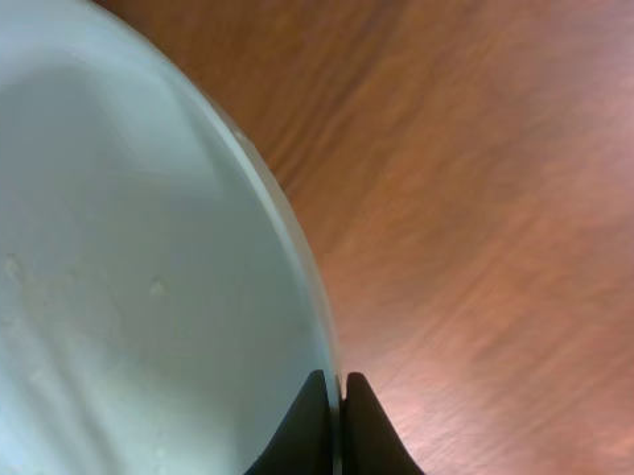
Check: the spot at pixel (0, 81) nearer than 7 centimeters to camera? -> No.
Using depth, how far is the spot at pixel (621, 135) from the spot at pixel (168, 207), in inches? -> 5 inches.
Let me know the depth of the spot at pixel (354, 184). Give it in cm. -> 16 centimeters.
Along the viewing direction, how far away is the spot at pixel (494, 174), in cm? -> 14 centimeters.
